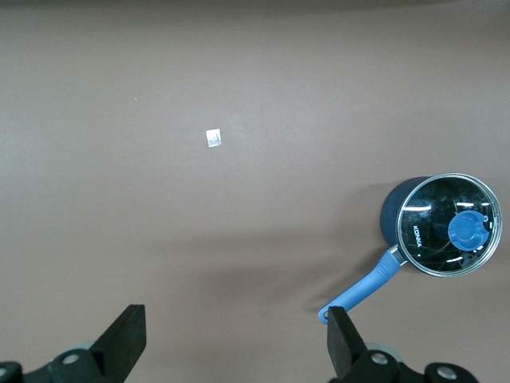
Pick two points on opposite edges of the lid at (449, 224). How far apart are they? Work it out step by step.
Physical size ≈ 16.6 cm
Edge pixels: (449, 174), (449, 275)
Size in pixels = 275 - 174 = 101 px
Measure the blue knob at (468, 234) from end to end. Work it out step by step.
Physical size ≈ 5.7 cm
Edge pixels: (463, 212), (472, 250)
Size in pixels = √((472 - 463)² + (250 - 212)²) = 39 px
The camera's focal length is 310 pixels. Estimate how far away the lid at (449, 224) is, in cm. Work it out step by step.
Depth = focal length · physical size / size in pixels = 310 · 16.6 / 101 = 51.0 cm
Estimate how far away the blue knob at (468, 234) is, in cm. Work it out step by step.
Depth = focal length · physical size / size in pixels = 310 · 5.7 / 39 = 45.3 cm
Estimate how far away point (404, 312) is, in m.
0.595
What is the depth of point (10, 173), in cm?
57.3
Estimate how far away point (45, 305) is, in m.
0.592
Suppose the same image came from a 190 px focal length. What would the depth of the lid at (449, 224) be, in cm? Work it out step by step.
Depth = focal length · physical size / size in pixels = 190 · 16.6 / 101 = 31.2 cm
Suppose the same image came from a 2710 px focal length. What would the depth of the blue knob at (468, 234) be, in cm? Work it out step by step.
Depth = focal length · physical size / size in pixels = 2710 · 5.7 / 39 = 396.1 cm
